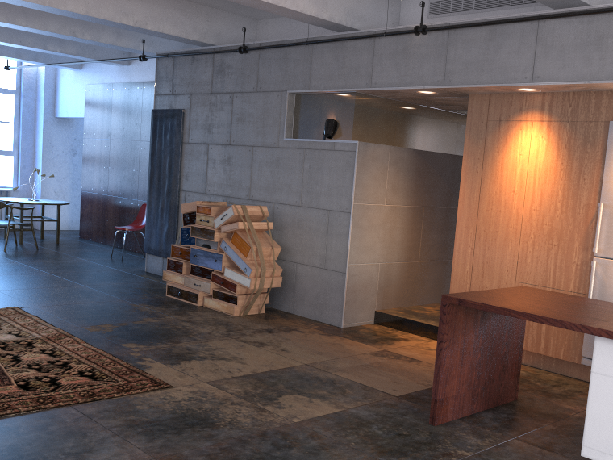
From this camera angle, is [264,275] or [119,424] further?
[264,275]

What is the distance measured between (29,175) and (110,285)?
7.60 metres

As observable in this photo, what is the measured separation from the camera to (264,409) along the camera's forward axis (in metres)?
5.23

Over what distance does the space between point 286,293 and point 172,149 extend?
3.21 m

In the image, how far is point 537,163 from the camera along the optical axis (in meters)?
6.92

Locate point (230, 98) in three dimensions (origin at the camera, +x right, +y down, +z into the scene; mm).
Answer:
(-1020, -1772, 9797)

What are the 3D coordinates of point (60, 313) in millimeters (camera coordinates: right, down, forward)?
(-2671, 916, 7985)

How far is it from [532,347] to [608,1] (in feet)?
11.1

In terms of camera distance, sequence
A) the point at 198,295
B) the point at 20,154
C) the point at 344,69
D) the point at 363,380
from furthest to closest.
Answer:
1. the point at 20,154
2. the point at 198,295
3. the point at 344,69
4. the point at 363,380

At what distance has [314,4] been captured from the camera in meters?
8.00

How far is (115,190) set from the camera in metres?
14.2

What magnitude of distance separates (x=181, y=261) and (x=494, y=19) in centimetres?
498

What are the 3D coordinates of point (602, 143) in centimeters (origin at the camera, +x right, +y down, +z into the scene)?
(272, -80, 643)

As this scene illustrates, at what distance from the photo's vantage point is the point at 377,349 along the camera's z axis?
727 cm

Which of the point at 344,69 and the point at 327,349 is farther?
the point at 344,69

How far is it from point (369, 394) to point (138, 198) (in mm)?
8839

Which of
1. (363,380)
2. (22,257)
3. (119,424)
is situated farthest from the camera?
(22,257)

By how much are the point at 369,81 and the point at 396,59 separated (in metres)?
0.43

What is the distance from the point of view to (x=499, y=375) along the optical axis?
561 centimetres

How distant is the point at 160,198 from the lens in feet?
36.1

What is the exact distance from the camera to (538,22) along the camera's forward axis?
252 inches

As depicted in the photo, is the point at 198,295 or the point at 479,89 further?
the point at 198,295

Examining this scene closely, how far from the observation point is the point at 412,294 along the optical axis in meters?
9.03
